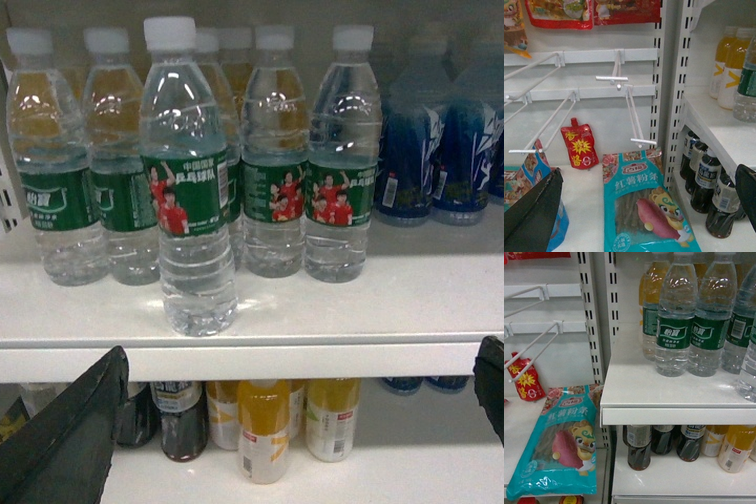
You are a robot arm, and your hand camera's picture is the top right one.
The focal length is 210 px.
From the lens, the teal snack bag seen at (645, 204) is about 50.5 cm away.
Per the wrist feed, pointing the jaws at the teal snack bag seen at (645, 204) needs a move down.
